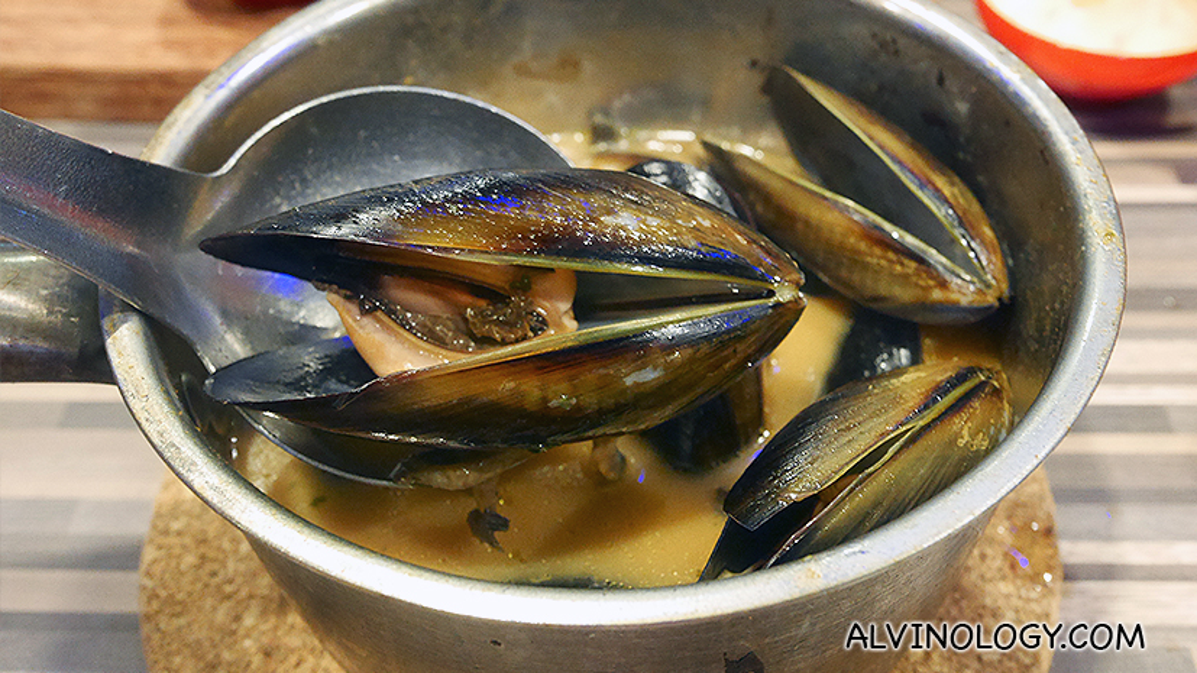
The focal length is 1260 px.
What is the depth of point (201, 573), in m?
0.234
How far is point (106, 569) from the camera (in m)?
0.256
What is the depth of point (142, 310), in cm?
19.5
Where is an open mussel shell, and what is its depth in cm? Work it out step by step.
Position in the image: (540, 374)
Edge pixels: (210, 378), (796, 295)
Size in the image = sqrt((796 - 210)**2 + (378 - 295)**2) = 592 px
Physical size ~ 8.8 cm
Depth = focal length * physical size / size in the image = 1260 * 8.8 / 592 = 18.7 cm
